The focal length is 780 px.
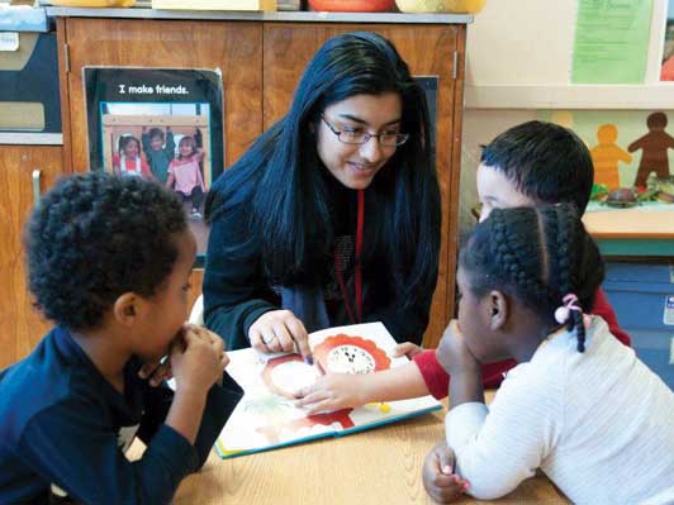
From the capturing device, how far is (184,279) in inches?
36.6

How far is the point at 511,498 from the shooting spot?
0.97 metres

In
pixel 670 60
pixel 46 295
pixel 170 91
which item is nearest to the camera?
pixel 46 295

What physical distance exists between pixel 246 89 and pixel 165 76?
0.82 ft

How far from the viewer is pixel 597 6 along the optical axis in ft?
9.27

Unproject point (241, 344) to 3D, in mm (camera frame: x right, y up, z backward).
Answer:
(-182, -176, -1475)

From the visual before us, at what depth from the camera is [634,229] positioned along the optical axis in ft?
8.18

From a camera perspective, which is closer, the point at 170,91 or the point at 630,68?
the point at 170,91

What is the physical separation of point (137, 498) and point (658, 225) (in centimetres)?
215

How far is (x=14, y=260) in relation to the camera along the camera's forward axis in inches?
98.5

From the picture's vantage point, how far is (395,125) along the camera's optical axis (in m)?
1.46

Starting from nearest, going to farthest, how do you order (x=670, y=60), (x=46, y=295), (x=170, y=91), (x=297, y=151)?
(x=46, y=295) → (x=297, y=151) → (x=170, y=91) → (x=670, y=60)

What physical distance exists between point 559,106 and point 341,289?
65.6 inches

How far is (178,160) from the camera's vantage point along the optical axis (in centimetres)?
246

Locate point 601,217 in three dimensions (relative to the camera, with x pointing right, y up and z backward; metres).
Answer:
(0.91, 0.12, -2.67)

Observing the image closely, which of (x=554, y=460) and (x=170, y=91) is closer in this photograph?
(x=554, y=460)

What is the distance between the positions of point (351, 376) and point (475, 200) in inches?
76.8

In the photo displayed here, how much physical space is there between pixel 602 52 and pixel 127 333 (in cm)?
246

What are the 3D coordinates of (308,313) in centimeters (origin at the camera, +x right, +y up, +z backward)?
(-6, -12, -156)

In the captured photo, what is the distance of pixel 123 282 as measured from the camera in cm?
87

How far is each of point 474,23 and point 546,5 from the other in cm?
27

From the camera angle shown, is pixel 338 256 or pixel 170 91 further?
pixel 170 91

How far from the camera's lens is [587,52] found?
2870mm
